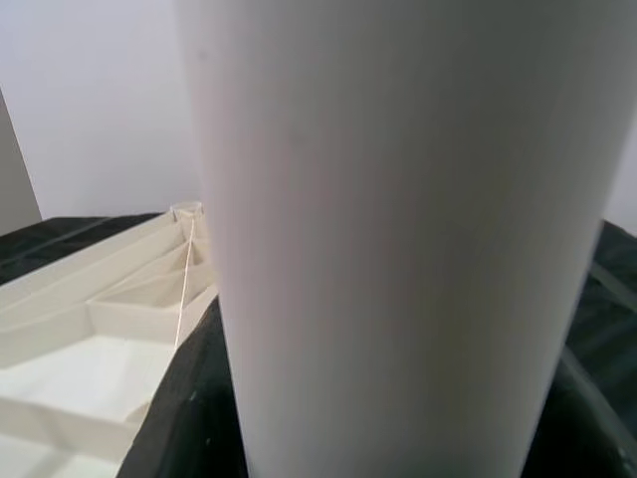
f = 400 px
Who is nearer to the camera, the surface at (382, 84) or the surface at (215, 350)?
surface at (382, 84)

Who is nearer to the camera, the surface at (27, 444) or the surface at (533, 65)?
surface at (533, 65)

Who is nearer to the camera, the surface at (0, 353) or the surface at (301, 212)?
surface at (301, 212)

Checking: how far is the surface at (410, 357) from my camera right now? Use m.
0.052

What's the distance between the surface at (27, 444) and the surface at (533, 65)? Use m.
0.302

If you stretched a string from the surface at (215, 350) straight to the surface at (382, 84), how long would it be? Use m.
0.049

How far from the surface at (301, 212) is the surface at (410, 357)? Use m.
0.024

